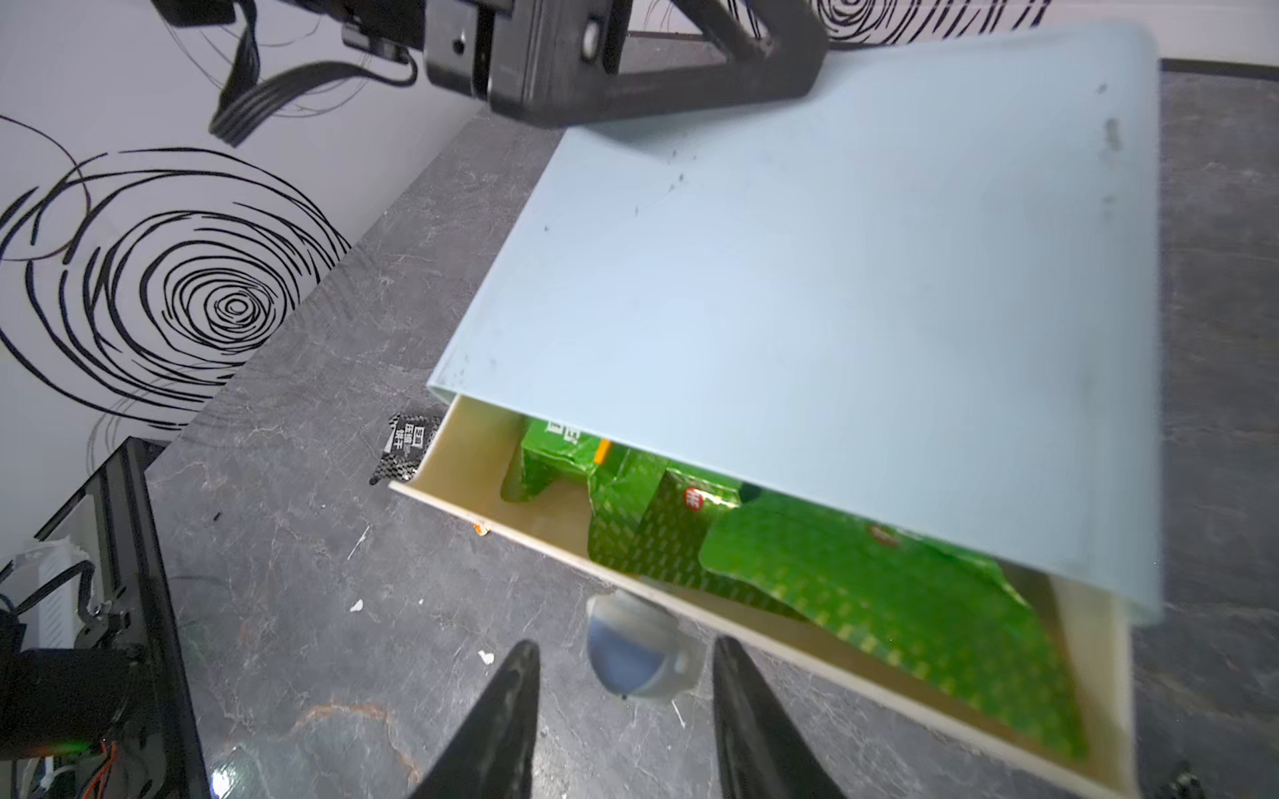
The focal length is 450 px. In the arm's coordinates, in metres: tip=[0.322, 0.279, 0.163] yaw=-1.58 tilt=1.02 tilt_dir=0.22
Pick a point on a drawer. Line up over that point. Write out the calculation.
Drawer: at (455, 481)
Going straight down, the gripper lands at: (628, 652)
Error right in the picture ≈ -0.079 m
Error up in the picture ≈ 0.054 m
Picture right, in the arm's axes = (cos(yaw), sin(yaw)) = (cos(-1.58), sin(-1.58)) = (-0.009, -1.000)
Picture up, in the arm's axes = (-sin(yaw), cos(yaw)) = (1.000, -0.009)
Move = error right * picture right + error up * picture up = -0.079 * (-0.009, -1.000) + 0.054 * (1.000, -0.009) = (0.055, 0.079) m
Goal = tip + move = (0.322, 0.279) + (0.055, 0.079) = (0.377, 0.358) m
Distance to move = sqrt(0.055^2 + 0.079^2) = 0.096 m
Lined up already (within 0.02 m)? 0.096 >= 0.02, so no
